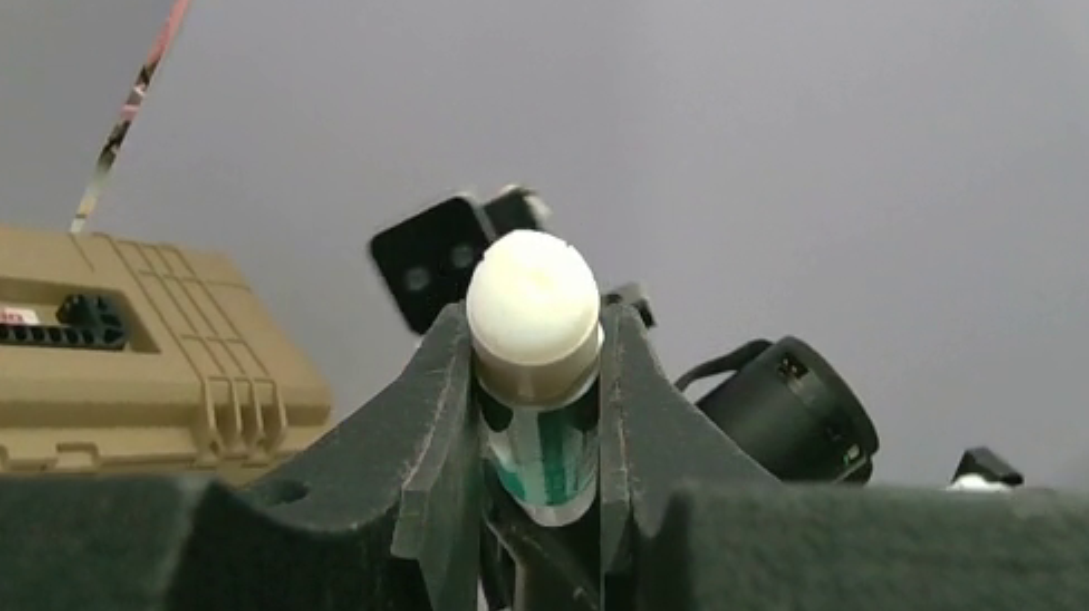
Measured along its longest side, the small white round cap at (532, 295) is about 25 millimetres.
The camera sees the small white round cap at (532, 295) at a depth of 116 millimetres.
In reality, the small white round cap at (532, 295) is 17 millimetres wide.
